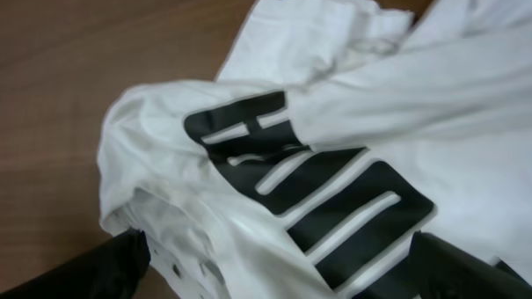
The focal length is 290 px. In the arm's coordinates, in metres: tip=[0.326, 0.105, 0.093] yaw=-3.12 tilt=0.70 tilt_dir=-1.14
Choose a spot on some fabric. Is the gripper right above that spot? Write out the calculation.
Fabric: pixel (370, 132)
Where the gripper would land: (329, 222)
Gap right in the picture: about 0.030 m
Gap up in the picture: about 0.059 m
Picture right, in the arm's axes = (cos(yaw), sin(yaw)) = (cos(-3.12), sin(-3.12)) = (-1.000, -0.022)
Picture up, in the arm's axes = (-sin(yaw), cos(yaw)) = (0.022, -1.000)
Move = gap right * picture right + gap up * picture up = 0.030 * (-1.000, -0.022) + 0.059 * (0.022, -1.000) = (-0.029, -0.060) m
Target = tip + move = (0.326, 0.105) + (-0.029, -0.060) = (0.297, 0.045) m
Distance to move = sqrt((-0.029)^2 + (-0.060)^2) = 0.067 m
Lined up (within 0.02 m)? 0.067 >= 0.02, so no
